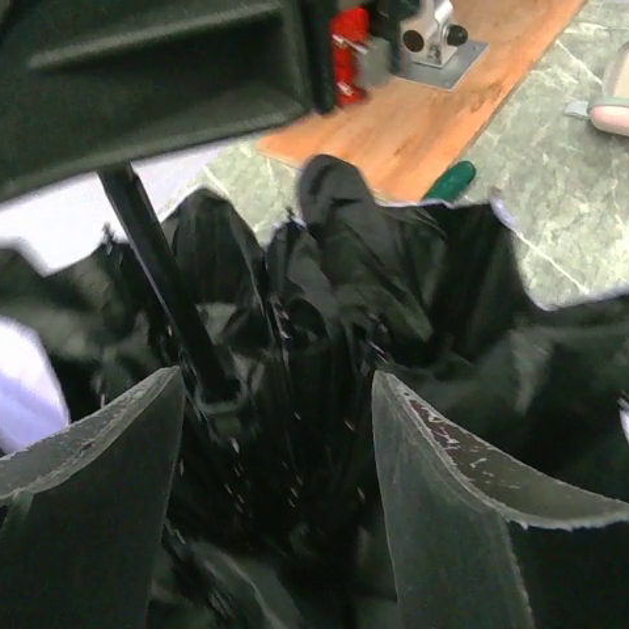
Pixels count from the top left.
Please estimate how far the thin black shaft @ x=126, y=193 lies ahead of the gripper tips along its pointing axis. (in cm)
approximately 3.8 centimeters
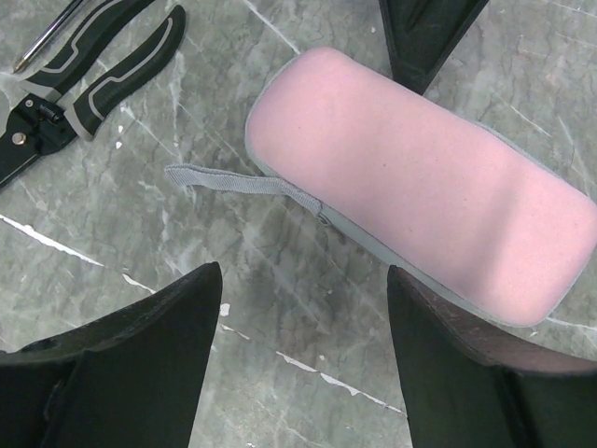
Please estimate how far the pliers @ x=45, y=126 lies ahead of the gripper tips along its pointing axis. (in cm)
approximately 11.9 centimeters
